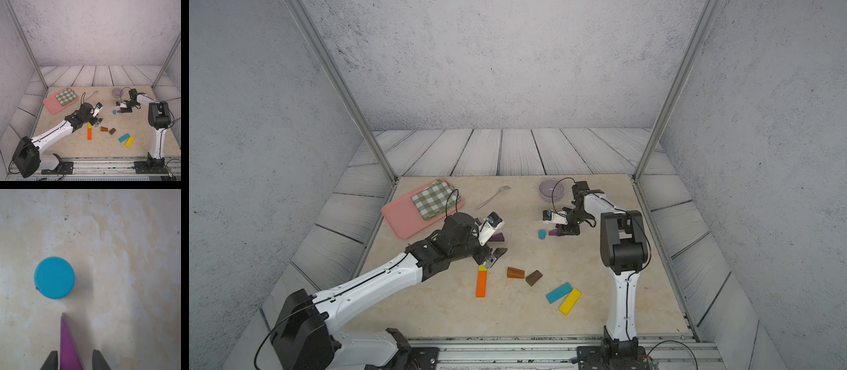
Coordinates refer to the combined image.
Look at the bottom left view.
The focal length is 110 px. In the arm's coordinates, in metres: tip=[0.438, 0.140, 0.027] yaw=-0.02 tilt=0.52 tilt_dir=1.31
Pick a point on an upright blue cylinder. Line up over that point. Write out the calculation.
Upright blue cylinder: at (54, 277)
Going straight down, the gripper lands at: (74, 345)
Offset right in the image ≈ -0.019 m
Offset up in the image ≈ 0.059 m
Image right, in the arm's axes = (cos(yaw), sin(yaw)) = (cos(-0.02), sin(-0.02)) = (1.000, -0.020)
Image up, in the arm's axes = (-sin(yaw), cos(yaw)) = (0.020, 1.000)
Move = offset right × image right + offset up × image up = -0.019 × (1.000, -0.020) + 0.059 × (0.020, 1.000) = (-0.018, 0.059) m
New position = tip + move = (0.438, 0.140) + (-0.018, 0.059) = (0.420, 0.199) m
Distance to move = √((-0.018)² + 0.059²) = 0.062 m
Lined up before moving (within 0.02 m)? 0.062 ≥ 0.02, so no
